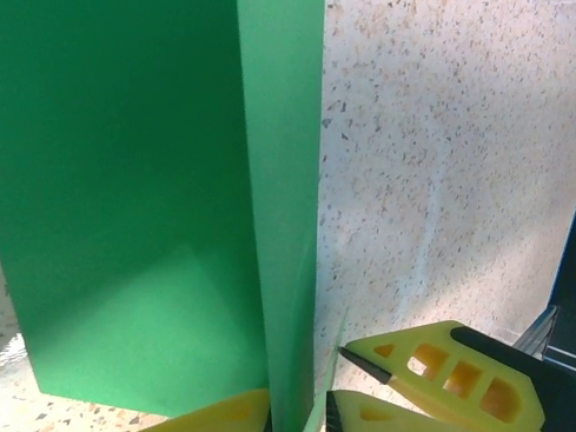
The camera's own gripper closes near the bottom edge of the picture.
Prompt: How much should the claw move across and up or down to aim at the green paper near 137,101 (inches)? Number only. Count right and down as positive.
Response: (-1, -2)

